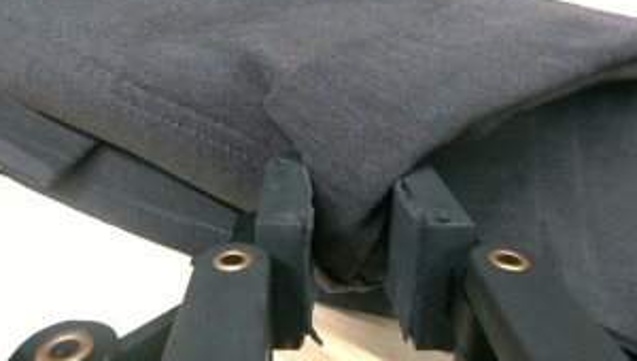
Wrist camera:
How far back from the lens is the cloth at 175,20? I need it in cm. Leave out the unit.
16.6

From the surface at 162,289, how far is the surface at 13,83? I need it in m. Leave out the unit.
0.094

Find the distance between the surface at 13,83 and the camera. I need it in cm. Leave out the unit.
16.2

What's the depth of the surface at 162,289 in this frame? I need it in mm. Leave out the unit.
148

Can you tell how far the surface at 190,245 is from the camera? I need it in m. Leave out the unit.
0.143

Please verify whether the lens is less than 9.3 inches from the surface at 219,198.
Yes

